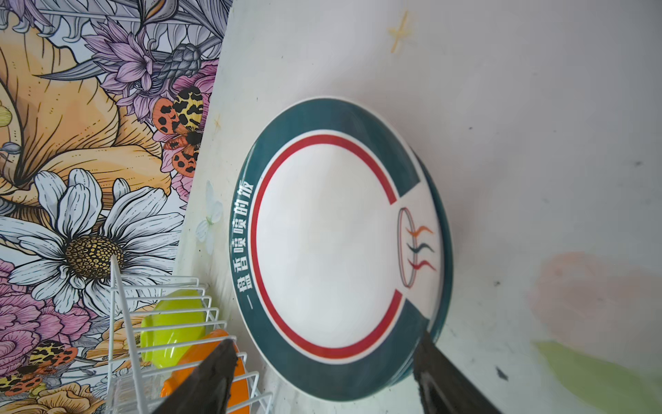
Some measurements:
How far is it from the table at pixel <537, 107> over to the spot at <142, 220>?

57 cm.

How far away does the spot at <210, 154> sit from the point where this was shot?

38 cm.

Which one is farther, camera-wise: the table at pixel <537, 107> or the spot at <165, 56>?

The spot at <165, 56>.

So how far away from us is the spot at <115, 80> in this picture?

33 cm.

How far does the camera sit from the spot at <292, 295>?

21 cm.

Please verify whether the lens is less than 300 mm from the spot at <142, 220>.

No.

